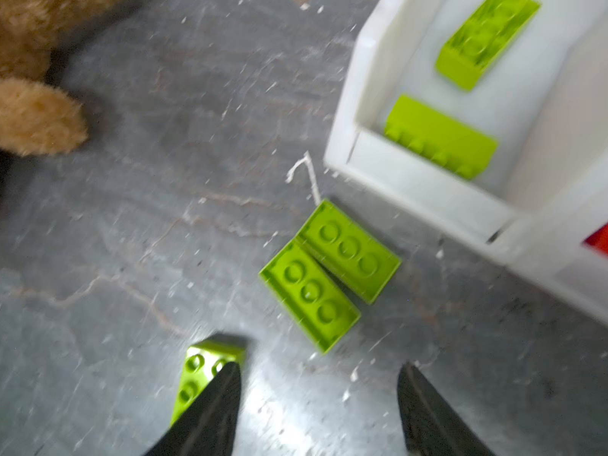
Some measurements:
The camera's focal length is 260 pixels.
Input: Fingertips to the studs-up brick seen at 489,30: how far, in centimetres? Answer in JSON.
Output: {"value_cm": 22.3}
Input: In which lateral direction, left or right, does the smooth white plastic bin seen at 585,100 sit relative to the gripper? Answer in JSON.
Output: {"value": "right"}
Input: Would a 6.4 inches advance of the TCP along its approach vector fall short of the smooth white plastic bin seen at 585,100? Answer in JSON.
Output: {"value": false}
